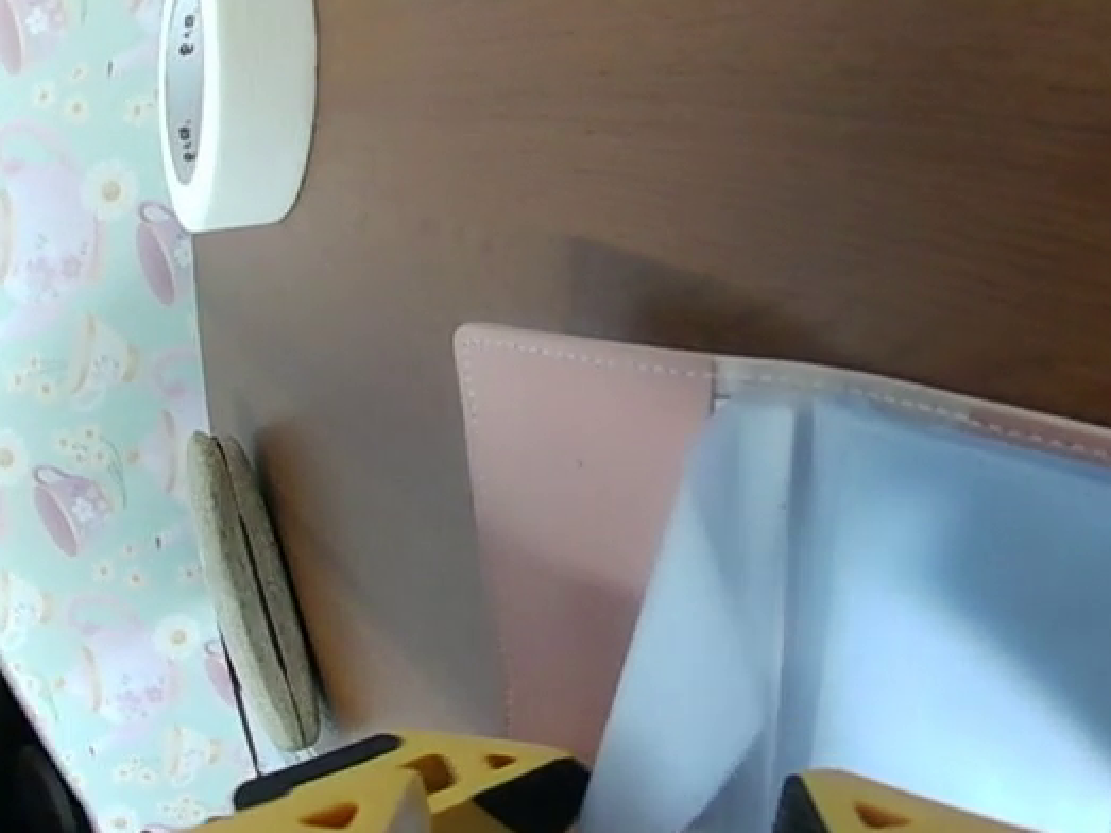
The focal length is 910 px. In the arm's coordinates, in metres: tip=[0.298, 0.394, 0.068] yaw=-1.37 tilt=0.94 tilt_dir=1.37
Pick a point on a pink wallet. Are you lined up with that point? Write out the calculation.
Pink wallet: at (583, 426)
Going straight down, the gripper lands at: (925, 639)
Offset right in the image ~ -0.085 m
Offset up in the image ~ 0.016 m
Image right, in the arm's axes = (cos(yaw), sin(yaw)) = (cos(-1.37), sin(-1.37)) = (0.199, -0.980)
Image up, in the arm's axes = (-sin(yaw), cos(yaw)) = (0.980, 0.199)
Move = offset right * image right + offset up * image up = -0.085 * (0.199, -0.980) + 0.016 * (0.980, 0.199) = (-0.001, 0.086) m
Goal = tip + move = (0.298, 0.394) + (-0.001, 0.086) = (0.297, 0.480) m
Distance to move = sqrt((-0.001)**2 + 0.086**2) = 0.086 m
Lined up (within 0.02 m)? 0.086 >= 0.02, so no
